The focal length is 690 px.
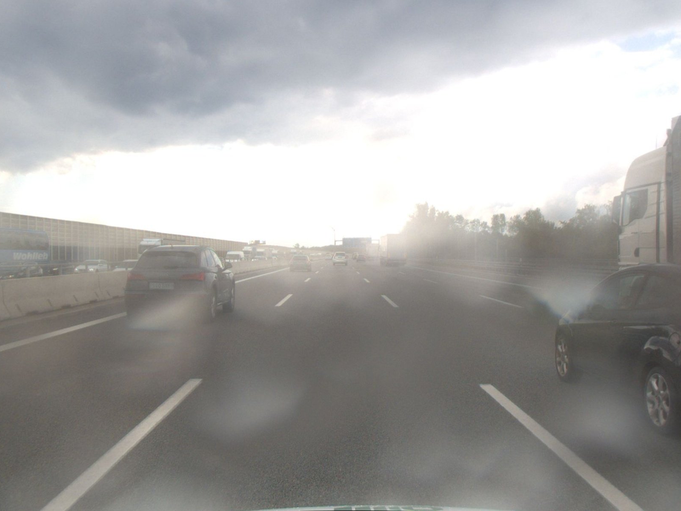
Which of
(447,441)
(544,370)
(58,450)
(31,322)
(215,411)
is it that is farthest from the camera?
(31,322)

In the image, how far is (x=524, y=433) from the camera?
5.89 metres

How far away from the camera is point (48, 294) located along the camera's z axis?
17.1 metres

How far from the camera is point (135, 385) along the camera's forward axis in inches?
313

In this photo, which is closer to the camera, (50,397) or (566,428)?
(566,428)

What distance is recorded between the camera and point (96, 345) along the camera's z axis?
39.0 feet

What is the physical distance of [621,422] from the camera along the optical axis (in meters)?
6.27

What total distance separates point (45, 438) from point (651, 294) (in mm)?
5572

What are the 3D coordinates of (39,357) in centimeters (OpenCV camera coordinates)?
(-437, 141, 1007)

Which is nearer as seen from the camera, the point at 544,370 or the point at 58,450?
the point at 58,450

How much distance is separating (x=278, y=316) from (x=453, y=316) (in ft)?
14.2

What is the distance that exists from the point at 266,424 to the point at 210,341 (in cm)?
613

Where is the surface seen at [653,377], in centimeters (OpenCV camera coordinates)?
(282, 105, 616)

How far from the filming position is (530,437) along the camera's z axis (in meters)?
5.82

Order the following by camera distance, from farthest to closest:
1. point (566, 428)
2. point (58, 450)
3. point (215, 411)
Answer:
point (215, 411) → point (566, 428) → point (58, 450)

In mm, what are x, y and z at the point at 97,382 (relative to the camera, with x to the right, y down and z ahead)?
(-2896, 1438, 8258)

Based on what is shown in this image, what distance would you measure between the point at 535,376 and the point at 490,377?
0.57 metres

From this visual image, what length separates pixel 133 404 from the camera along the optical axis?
275 inches

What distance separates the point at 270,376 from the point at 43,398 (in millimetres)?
2548

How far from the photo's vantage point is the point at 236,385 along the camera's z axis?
804cm

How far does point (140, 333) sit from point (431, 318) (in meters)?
6.74

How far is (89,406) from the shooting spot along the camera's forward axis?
6860 millimetres

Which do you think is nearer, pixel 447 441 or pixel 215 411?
pixel 447 441
